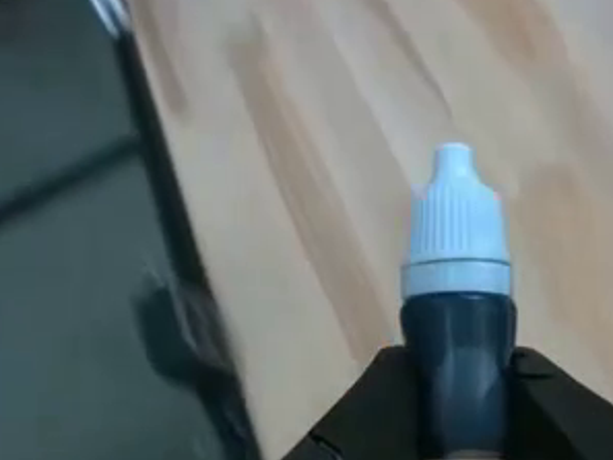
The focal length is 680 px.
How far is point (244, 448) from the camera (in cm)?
37.2
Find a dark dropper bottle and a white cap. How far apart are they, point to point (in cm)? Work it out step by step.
Dark dropper bottle: pixel (455, 349), depth: about 9.3 cm
White cap: pixel (448, 232), depth: about 9.9 cm
Difference across the image: about 1.7 cm
Depth difference = 9.9 - 9.3 = 0.6 cm
Straight-line distance = sqrt(difference across the image^2 + depth difference^2) = sqrt(1.7^2 + 0.6^2) = 1.8 cm
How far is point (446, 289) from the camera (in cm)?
9.5
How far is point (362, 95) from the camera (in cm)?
45.4
